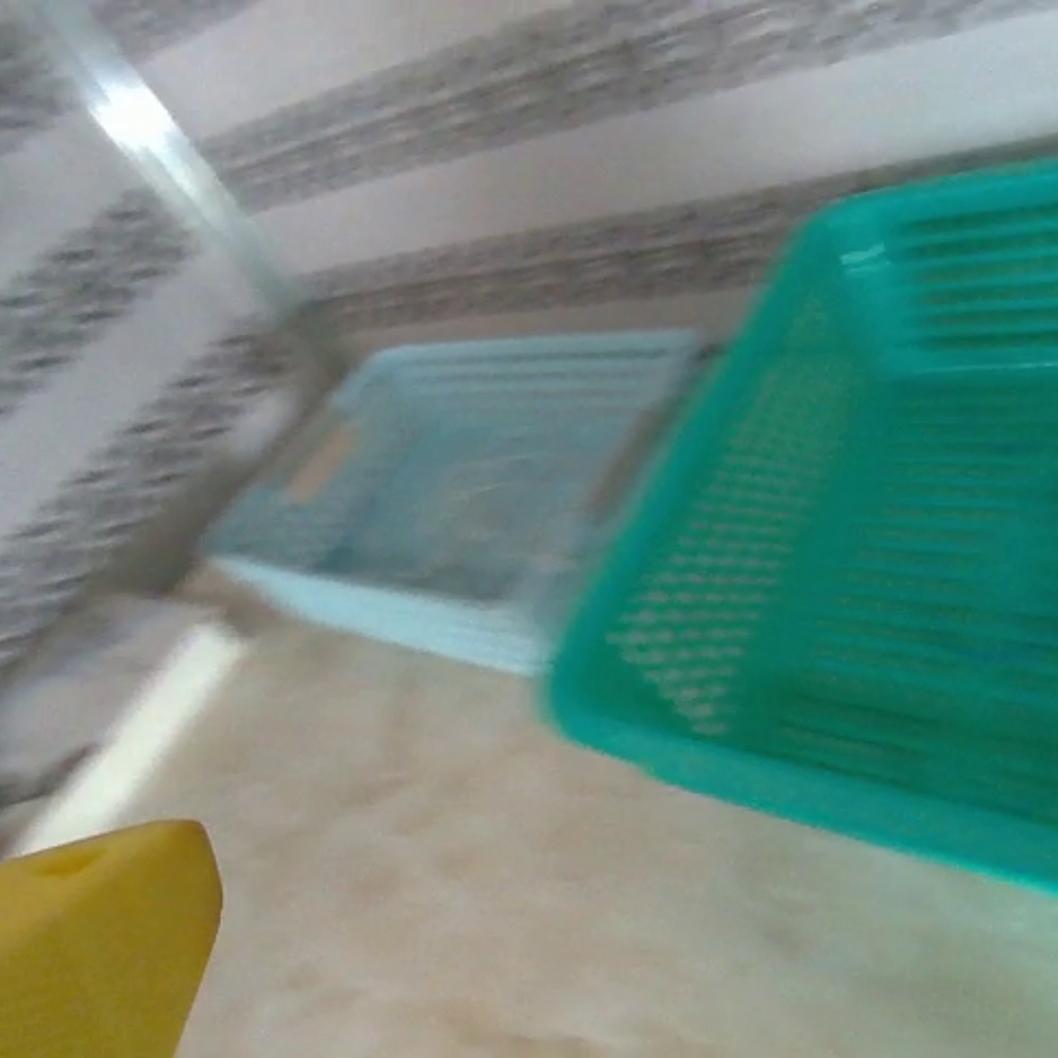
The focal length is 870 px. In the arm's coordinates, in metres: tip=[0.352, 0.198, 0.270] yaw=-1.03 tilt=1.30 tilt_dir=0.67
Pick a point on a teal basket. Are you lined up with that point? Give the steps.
Teal basket: at (990, 508)
Spot straight below the gripper: below the image
Error right in the image ≈ 0.080 m
Error up in the image ≈ 0.280 m
Image right, in the arm's axes = (cos(yaw), sin(yaw)) = (cos(-1.03), sin(-1.03)) = (0.515, -0.857)
Image up, in the arm's axes = (-sin(yaw), cos(yaw)) = (0.857, 0.515)
Move = error right × image right + error up × image up = 0.080 × (0.515, -0.857) + 0.280 × (0.857, 0.515) = (0.281, 0.076) m
New position = tip + move = (0.352, 0.198) + (0.281, 0.076) = (0.633, 0.274) m
Distance to move = √(0.281² + 0.076²) = 0.291 m
Lined up (within 0.02 m)? 0.291 ≥ 0.02, so no
